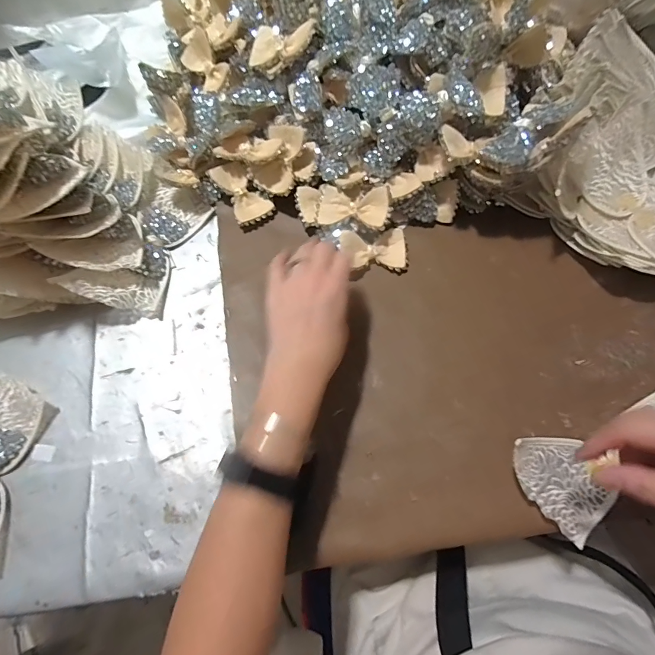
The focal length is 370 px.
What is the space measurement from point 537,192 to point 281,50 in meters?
0.350

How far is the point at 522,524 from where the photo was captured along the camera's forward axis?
0.339 metres

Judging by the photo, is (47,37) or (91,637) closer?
(47,37)

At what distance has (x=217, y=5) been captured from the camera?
51.1cm

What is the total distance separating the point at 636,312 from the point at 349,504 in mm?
386

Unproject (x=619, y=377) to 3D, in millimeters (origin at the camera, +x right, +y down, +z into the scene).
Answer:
(313, 54, 391)

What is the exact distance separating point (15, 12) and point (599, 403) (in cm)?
95.7

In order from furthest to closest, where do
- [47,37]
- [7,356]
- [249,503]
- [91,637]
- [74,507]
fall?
[91,637] > [47,37] > [7,356] > [74,507] > [249,503]

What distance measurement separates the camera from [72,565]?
1.120 ft

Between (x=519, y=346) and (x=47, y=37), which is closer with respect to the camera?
(x=519, y=346)

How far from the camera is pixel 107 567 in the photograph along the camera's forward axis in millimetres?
345

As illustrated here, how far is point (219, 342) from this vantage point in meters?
0.417

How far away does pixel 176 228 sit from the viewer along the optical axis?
1.540 feet

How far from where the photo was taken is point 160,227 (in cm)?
46.1

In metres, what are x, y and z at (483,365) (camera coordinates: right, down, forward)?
(0.171, 0.042, 0.400)

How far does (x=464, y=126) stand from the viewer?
440 millimetres

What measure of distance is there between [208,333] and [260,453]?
19.5 cm

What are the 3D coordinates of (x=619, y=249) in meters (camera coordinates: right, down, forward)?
(0.334, -0.089, 0.419)

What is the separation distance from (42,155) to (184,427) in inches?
12.80

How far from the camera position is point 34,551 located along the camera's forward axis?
0.346 metres

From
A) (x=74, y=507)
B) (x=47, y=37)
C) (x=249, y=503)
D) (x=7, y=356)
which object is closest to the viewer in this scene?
(x=249, y=503)

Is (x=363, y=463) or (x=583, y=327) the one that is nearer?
(x=363, y=463)

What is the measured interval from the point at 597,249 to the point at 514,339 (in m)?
0.151
